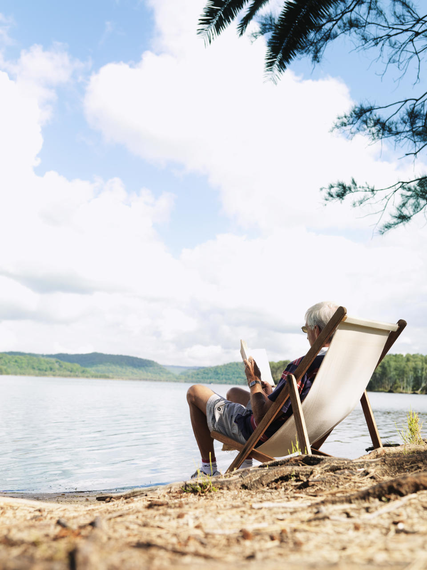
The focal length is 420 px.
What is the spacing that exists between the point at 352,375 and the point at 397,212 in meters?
3.33

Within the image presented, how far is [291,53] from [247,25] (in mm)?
704

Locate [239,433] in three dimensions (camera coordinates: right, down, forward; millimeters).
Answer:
(192, 1080, 3053)

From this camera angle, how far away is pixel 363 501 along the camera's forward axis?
1.50 m

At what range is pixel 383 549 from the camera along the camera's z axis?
1.06 meters

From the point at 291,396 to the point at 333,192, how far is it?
11.9 ft

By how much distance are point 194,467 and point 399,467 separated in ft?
11.2

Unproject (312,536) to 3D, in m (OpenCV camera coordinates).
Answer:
(0.29, 0.73, 1.21)

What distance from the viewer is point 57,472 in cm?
498

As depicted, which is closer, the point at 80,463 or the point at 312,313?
the point at 312,313

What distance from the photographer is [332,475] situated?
6.57ft

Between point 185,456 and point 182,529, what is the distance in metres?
5.03

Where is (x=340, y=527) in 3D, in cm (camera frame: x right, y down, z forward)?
(39, 73, 128)

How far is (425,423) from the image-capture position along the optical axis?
11.0m

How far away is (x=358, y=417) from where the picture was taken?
13156 mm

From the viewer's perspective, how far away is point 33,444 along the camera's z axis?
683cm

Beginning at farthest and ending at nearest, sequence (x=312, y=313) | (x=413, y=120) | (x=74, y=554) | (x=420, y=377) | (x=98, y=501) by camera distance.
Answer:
(x=420, y=377)
(x=413, y=120)
(x=312, y=313)
(x=98, y=501)
(x=74, y=554)

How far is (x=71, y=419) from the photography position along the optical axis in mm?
10961

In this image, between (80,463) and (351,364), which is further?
(80,463)

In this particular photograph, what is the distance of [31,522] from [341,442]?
621cm

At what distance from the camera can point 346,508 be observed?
1.45 meters

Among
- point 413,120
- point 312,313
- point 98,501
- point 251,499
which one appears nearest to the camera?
point 251,499

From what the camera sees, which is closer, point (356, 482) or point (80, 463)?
point (356, 482)
